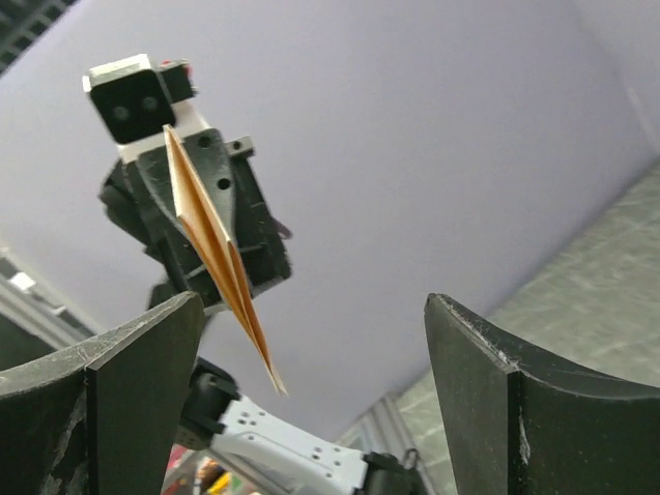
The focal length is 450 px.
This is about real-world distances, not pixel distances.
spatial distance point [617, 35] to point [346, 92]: 46.7 cm.
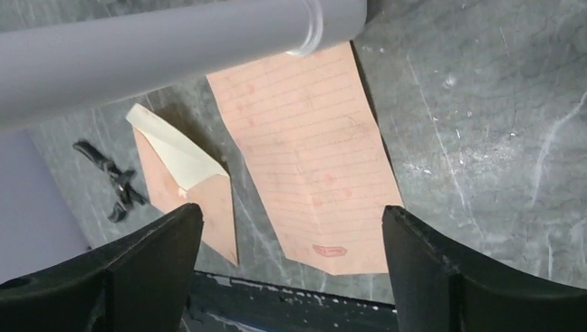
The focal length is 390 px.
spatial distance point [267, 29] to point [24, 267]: 83.7 cm.
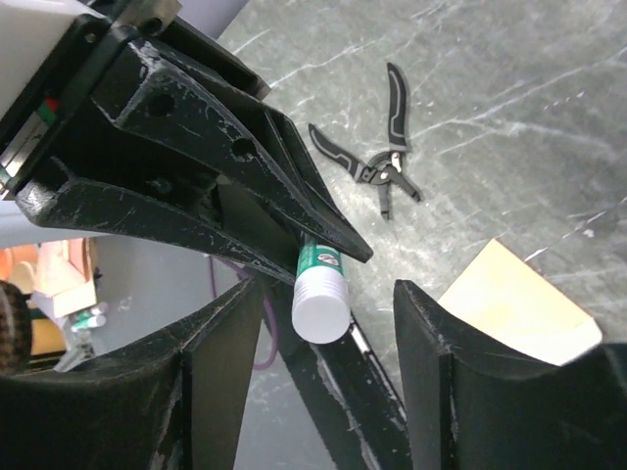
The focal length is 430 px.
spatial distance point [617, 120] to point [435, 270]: 21.8 cm.
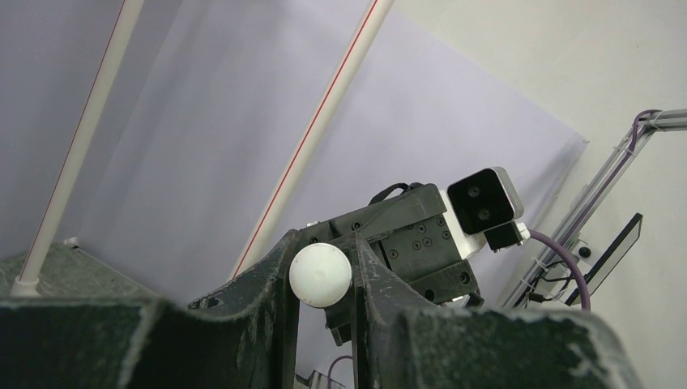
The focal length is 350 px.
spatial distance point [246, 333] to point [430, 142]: 83.4 cm.
